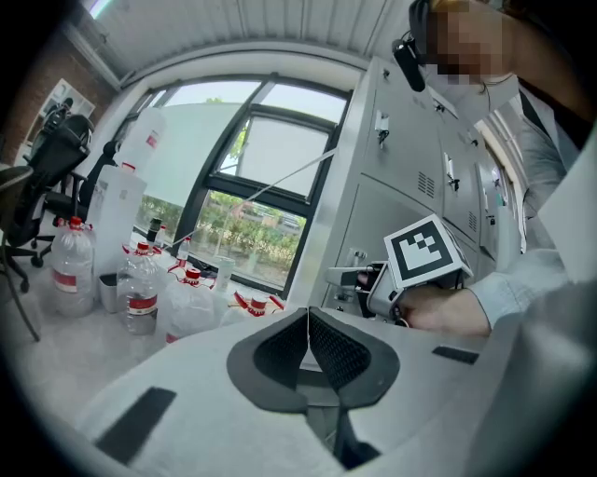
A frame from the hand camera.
How far does the spot at (402, 314) lie from the point of view of this shot?

From the viewpoint of this photo, the spot at (402, 314) is 0.130 m away.

Which is the more faraway one, the spot at (219, 311) or the spot at (251, 170)?

Seen from the camera, of the spot at (219, 311) and the spot at (251, 170) the further one is the spot at (251, 170).

How far is the spot at (284, 165) from where the picture was taken?

The z-distance from the camera to the spot at (284, 165) is 1.069 m.

Is the spot at (316, 139) nearer the camera than the spot at (317, 298) is? True or false?

false

What depth does the camera see the spot at (281, 171) at?

The range from the camera to the spot at (281, 171) is 1.062 m.

In three-dimensional space, how far apart are the spot at (219, 311) and the spot at (251, 170)?

The distance separating the spot at (219, 311) and the spot at (251, 170) is roughly 1.029 m.

Can you estimate how far the spot at (316, 139) is from the spot at (317, 298)?

The spot at (317, 298) and the spot at (316, 139) are 1.318 m apart.

how far apart the spot at (402, 314) and the spot at (281, 171)

Measured point to point, the spot at (402, 314) and the spot at (281, 171) are 1.158 m apart.

